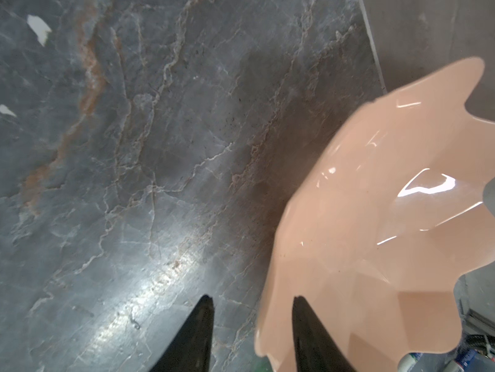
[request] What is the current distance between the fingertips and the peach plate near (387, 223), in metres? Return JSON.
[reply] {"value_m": 0.182}
